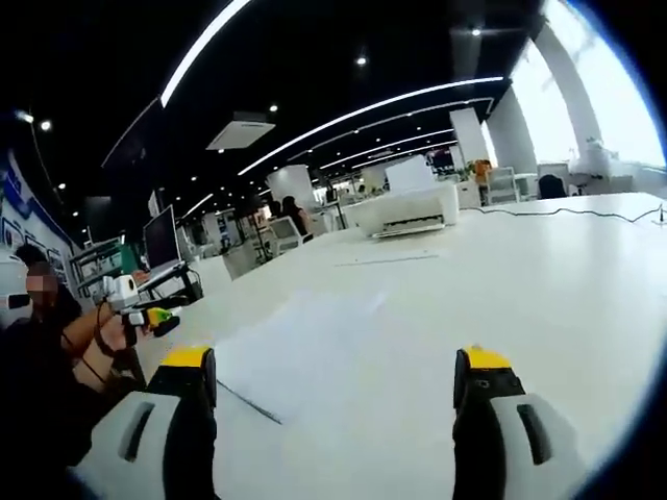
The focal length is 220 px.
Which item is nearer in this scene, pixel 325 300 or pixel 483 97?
pixel 325 300

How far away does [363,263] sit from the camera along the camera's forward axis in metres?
0.597

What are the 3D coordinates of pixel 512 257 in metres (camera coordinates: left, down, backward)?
(-0.355, 0.009, -0.333)

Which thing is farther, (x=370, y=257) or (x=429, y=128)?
(x=429, y=128)

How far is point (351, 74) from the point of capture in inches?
102.22

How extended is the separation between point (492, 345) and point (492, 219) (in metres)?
0.642

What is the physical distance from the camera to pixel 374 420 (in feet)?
0.482

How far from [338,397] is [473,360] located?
0.157 m

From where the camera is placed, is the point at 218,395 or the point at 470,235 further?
the point at 470,235

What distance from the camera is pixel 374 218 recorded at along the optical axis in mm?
853

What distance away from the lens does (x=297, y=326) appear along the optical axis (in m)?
0.354

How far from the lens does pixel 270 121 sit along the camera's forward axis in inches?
130.00

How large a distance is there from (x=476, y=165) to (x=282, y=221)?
9.419ft

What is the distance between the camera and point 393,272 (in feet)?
1.537

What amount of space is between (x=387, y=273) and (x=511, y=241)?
13.00 inches

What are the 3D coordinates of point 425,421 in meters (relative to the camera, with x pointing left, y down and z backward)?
(-0.074, 0.137, -0.128)

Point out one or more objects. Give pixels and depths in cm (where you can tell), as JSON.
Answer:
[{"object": "single sheet", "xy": [302, 349], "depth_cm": 28.5}, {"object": "printer", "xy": [404, 208], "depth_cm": 79.2}, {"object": "black cable", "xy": [563, 209]}]

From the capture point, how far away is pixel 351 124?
472.4 centimetres
